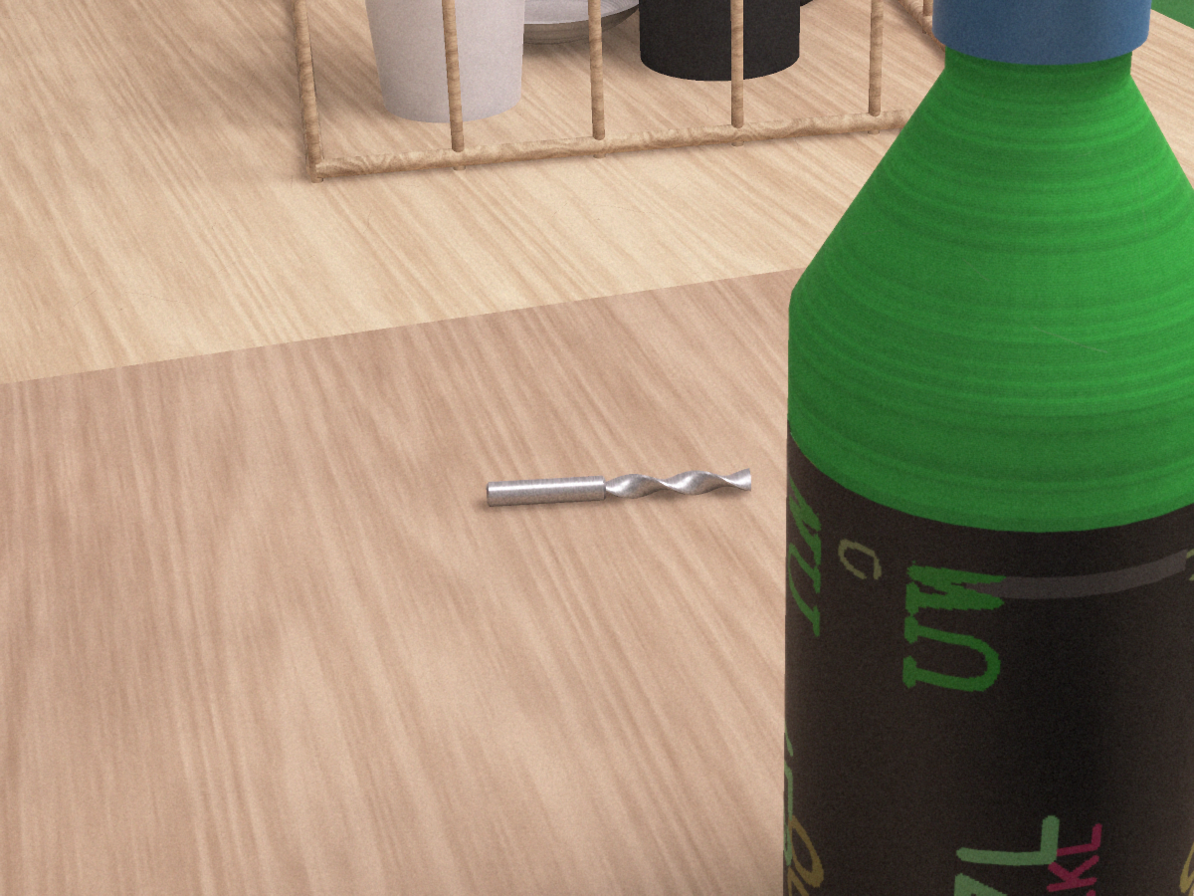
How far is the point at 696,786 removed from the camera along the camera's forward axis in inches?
17.39

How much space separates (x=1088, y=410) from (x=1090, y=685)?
46mm

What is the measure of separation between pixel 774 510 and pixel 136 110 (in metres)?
0.37

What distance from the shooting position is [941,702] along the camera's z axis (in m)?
0.33

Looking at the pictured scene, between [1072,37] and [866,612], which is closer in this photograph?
[1072,37]

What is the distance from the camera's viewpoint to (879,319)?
1.026 feet

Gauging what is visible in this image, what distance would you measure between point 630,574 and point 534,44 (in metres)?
0.39

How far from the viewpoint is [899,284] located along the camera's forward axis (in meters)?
0.31

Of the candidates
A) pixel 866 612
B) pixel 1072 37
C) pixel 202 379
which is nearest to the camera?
pixel 1072 37

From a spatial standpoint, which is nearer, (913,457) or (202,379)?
(913,457)

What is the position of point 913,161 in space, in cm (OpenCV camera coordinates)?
(4.5, -4.1, 31.4)

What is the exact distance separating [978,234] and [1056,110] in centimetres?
2.0

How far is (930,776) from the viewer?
0.34m

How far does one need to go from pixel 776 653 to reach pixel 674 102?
1.153 feet

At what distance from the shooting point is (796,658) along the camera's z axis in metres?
0.35

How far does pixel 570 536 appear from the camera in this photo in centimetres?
52.9

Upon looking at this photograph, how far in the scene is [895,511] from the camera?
0.32 metres

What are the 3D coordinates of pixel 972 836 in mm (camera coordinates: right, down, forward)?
(57, 59, 338)

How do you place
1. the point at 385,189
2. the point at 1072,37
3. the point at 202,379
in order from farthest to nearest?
the point at 385,189 > the point at 202,379 > the point at 1072,37

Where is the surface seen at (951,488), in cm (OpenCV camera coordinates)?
(5.0, 0.6, 31.1)

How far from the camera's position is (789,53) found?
817 mm

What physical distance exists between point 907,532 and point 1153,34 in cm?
57.1
